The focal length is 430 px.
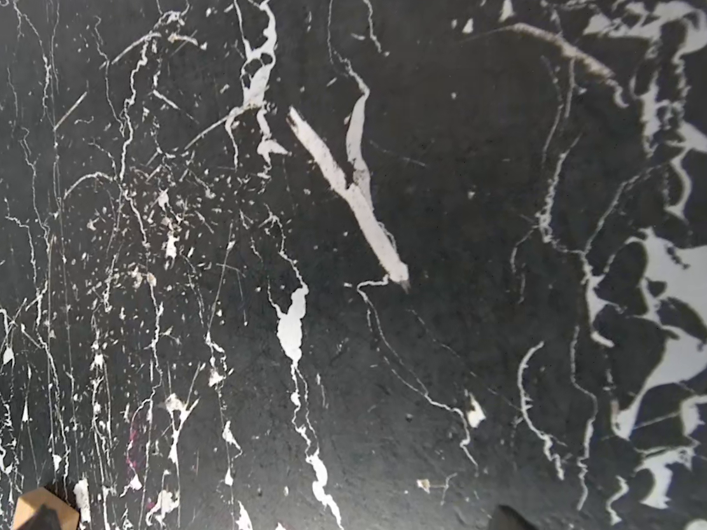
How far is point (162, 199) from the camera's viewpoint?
0.19m

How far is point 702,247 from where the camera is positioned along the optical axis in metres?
0.14

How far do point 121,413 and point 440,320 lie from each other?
15.4 cm

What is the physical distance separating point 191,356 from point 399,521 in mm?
105

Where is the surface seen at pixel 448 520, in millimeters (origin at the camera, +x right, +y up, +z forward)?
(32, -83, 154)

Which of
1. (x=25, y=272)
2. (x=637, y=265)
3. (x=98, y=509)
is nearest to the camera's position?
(x=637, y=265)

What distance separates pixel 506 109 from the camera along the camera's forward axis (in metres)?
0.16

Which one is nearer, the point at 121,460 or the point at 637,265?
the point at 637,265

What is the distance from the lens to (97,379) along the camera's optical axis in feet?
0.64

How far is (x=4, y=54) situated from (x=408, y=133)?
0.795 ft

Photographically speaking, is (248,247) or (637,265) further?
(248,247)

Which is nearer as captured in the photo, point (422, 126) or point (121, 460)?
point (422, 126)

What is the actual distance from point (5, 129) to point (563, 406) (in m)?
0.30

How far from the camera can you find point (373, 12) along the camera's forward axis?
0.564 ft

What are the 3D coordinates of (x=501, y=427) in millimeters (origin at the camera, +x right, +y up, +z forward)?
(48, -51, 152)

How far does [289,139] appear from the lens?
0.18 m

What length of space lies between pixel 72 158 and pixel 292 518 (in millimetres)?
197

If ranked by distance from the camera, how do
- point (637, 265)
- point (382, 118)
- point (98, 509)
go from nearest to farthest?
point (637, 265) → point (382, 118) → point (98, 509)

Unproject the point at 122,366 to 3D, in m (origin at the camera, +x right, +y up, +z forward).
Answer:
(-0.113, -0.046, 0.191)

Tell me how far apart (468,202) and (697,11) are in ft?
0.26

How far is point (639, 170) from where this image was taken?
0.488ft

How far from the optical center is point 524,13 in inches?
6.28

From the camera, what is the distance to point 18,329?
0.21m
